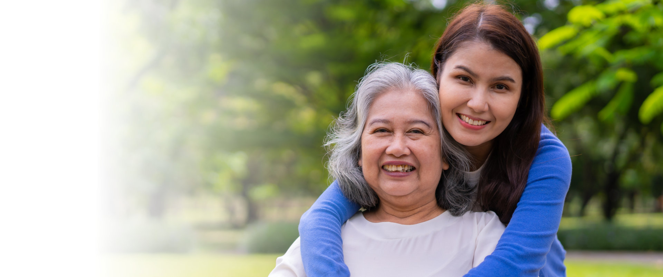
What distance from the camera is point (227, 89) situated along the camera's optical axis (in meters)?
12.6

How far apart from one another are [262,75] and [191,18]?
4.75m

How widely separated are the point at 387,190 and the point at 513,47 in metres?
0.72

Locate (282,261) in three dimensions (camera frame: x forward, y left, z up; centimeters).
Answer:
(214, 20, -50)

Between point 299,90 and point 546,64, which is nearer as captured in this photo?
point 546,64

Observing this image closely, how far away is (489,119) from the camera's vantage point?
6.64 feet

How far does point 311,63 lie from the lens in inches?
455

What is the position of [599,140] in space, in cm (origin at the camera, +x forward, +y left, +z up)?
(1681, -861, -8)

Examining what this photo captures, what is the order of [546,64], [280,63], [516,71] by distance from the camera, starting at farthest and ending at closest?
[280,63] > [546,64] > [516,71]

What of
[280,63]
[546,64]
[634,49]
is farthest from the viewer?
[280,63]

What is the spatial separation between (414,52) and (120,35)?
11815 mm

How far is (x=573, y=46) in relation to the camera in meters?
3.56

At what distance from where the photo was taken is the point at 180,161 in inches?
738

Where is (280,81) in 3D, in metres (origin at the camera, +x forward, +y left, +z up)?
(12.27, 1.20, 1.33)

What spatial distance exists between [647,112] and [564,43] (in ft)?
11.3

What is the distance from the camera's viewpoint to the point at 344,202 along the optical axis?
2203mm

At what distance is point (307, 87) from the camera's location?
13.0m

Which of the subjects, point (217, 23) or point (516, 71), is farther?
point (217, 23)

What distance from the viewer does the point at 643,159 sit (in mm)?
18422

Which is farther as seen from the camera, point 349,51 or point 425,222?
point 349,51

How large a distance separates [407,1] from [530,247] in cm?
873

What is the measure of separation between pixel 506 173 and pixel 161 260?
11360 mm

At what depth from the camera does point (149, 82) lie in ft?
63.0
